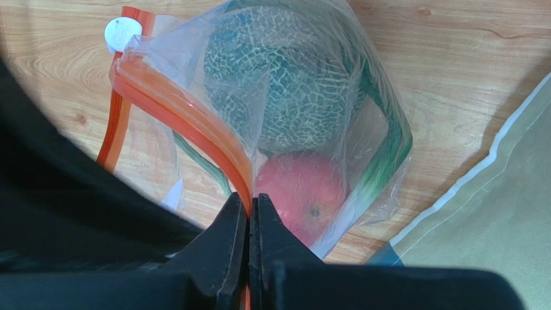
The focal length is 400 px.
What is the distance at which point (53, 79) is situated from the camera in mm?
452

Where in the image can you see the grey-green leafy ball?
(279,75)

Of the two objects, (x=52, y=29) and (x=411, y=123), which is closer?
(x=411, y=123)

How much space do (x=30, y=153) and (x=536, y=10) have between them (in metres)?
0.335

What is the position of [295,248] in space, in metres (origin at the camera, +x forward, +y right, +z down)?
(0.092, 0.004, 0.022)

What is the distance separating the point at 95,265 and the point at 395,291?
110 mm

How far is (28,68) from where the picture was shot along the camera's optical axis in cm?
46.3

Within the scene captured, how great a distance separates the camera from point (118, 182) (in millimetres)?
142

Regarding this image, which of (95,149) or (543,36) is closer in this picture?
(543,36)

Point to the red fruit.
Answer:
(302,194)

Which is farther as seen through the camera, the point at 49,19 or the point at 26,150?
the point at 49,19

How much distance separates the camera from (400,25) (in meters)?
0.325

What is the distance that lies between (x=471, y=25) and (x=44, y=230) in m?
0.319

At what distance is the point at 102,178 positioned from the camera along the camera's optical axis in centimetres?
13.5

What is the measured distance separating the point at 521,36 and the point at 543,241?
15.6 cm

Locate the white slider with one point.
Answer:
(123,32)

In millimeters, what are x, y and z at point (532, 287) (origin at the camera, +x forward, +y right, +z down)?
(229, 143, 74)

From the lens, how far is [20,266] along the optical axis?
0.096 metres

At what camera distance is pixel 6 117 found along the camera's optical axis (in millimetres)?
106

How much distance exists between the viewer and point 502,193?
0.274 meters
